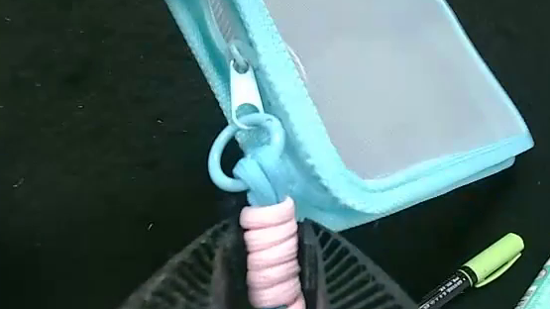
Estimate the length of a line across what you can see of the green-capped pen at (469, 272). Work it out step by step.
Real span ~ 1.5 cm
Endpoints: (464, 264), (479, 286)
Apparent span = sqrt((479 - 464)**2 + (286 - 264)**2) = 27 px
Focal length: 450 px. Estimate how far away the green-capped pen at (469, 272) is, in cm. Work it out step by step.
Depth = focal length * real span / apparent span = 450 * 1.5 / 27 = 25.0 cm
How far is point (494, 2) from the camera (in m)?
0.342
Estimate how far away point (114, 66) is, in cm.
25.2
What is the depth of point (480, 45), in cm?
32.2
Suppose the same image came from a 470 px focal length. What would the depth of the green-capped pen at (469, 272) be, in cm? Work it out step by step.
Depth = focal length * real span / apparent span = 470 * 1.5 / 27 = 26.1 cm
